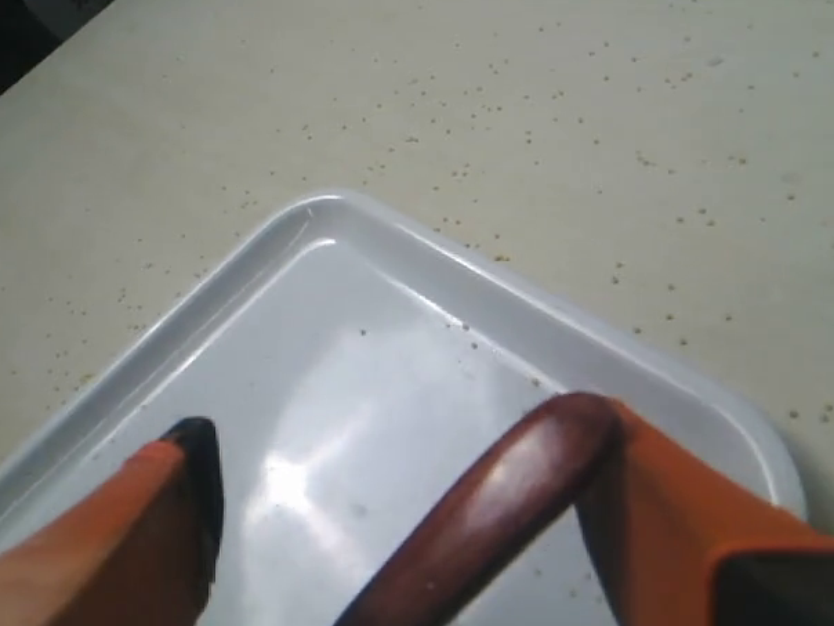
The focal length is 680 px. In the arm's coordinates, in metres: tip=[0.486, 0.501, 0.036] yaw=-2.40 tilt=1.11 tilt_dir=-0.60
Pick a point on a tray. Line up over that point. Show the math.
Tray: pixel (356, 353)
Going straight down, the gripper lands at: (478, 552)
Error right in the picture ≈ -0.033 m
Error up in the picture ≈ 0.063 m
Picture right, in the arm's axes = (cos(yaw), sin(yaw)) = (cos(-2.40), sin(-2.40)) = (-0.737, -0.675)
Picture up, in the arm's axes = (-sin(yaw), cos(yaw)) = (0.675, -0.737)
Move = error right × picture right + error up × picture up = -0.033 × (-0.737, -0.675) + 0.063 × (0.675, -0.737) = (0.067, -0.024) m
New position = tip + move = (0.486, 0.501) + (0.067, -0.024) = (0.553, 0.477) m
Length of the move = √(0.067² + (-0.024)²) = 0.071 m
Lined up before moving (within 0.02 m)? 0.071 ≥ 0.02, so no
